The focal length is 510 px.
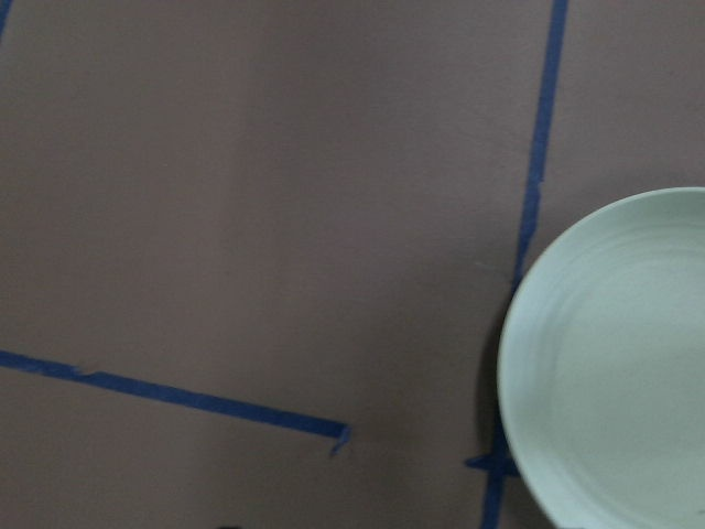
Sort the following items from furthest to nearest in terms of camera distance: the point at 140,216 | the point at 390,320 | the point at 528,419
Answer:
the point at 140,216 > the point at 390,320 > the point at 528,419

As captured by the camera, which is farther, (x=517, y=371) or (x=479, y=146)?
(x=479, y=146)

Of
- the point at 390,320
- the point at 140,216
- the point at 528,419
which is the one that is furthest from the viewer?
the point at 140,216

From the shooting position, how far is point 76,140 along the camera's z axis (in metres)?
0.358

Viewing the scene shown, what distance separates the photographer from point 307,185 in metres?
0.339

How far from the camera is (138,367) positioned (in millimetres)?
330

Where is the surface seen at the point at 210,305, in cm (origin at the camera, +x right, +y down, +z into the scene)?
(-9.3, 2.8, 33.2)

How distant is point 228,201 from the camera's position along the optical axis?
34.2 cm

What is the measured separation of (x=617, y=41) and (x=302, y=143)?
0.724ft

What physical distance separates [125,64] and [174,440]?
0.262 meters

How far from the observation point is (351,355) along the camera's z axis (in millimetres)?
320

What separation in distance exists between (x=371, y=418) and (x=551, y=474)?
10.6 centimetres

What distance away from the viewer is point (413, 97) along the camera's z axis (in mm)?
343

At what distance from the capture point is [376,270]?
1.072 ft

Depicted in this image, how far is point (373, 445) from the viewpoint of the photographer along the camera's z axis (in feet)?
1.016

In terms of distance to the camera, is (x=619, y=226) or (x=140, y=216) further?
(x=140, y=216)

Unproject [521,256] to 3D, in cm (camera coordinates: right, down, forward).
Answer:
(10.5, -0.4, 32.0)

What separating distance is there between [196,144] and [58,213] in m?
0.106

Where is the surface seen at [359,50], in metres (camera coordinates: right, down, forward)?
(0.004, -0.147, 0.352)

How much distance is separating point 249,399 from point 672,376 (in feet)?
0.834

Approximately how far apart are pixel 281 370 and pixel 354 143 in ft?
0.513

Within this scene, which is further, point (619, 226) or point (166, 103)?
point (166, 103)

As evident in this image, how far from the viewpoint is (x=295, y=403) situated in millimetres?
318
